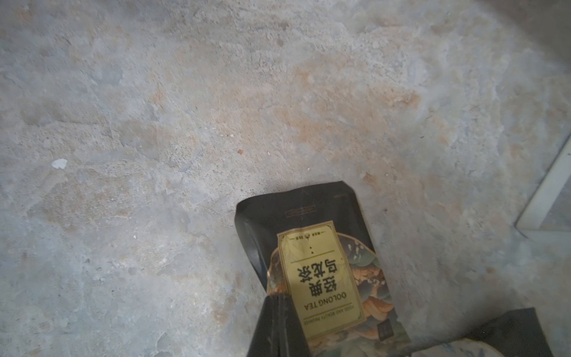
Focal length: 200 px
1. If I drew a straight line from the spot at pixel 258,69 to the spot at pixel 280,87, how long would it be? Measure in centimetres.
2.0 centimeters
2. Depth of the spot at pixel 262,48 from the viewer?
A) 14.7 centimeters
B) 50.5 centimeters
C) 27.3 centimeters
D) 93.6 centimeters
A
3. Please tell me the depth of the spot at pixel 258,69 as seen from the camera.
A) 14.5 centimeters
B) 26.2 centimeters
A
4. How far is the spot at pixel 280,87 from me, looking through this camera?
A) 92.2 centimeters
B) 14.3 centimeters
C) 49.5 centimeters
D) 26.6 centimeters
B
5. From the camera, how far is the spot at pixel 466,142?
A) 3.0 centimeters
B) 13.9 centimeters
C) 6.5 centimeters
B
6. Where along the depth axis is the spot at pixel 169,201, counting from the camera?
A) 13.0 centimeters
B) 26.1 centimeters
A
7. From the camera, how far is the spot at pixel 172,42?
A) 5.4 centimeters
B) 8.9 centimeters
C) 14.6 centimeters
C
